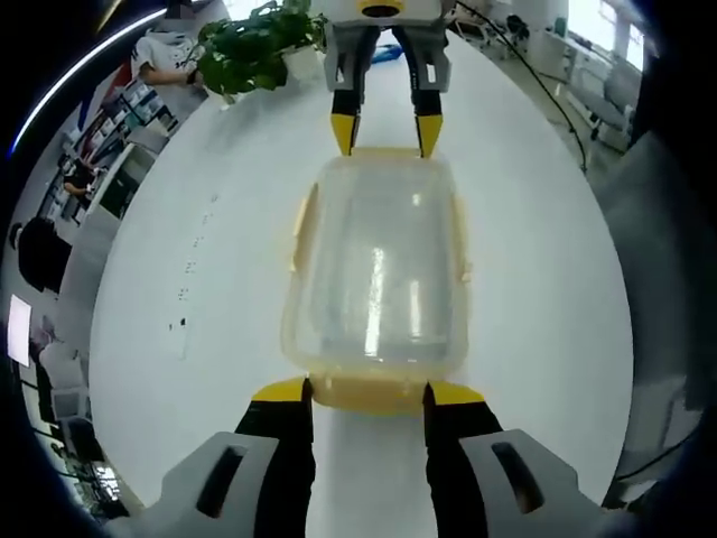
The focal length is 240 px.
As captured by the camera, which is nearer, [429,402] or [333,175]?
[429,402]

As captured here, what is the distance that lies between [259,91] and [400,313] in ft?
2.503

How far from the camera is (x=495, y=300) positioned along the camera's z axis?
0.197 meters

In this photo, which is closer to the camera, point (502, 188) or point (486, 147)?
point (502, 188)

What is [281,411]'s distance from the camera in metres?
0.073

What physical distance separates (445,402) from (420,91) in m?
0.208

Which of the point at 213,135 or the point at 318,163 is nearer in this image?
the point at 318,163

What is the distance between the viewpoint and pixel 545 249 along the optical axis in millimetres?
204

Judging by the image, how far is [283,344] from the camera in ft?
0.680

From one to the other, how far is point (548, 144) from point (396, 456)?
465 millimetres

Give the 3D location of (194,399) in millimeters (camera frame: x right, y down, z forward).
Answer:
(-215, 164, 206)

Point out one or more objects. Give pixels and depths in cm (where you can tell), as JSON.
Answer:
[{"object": "white round table", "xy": [201, 314], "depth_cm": 24.9}, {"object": "clear rectangular plastic food container", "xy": [374, 269]}, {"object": "green potted plant", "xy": [250, 54]}]

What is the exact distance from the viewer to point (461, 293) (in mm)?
189

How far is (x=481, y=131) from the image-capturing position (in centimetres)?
28.4

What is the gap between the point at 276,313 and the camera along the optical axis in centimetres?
23.1

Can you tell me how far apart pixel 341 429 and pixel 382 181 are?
0.776 feet

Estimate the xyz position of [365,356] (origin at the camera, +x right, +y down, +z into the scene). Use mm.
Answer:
(0, 64, 164)

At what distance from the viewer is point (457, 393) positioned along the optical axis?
8.5 centimetres
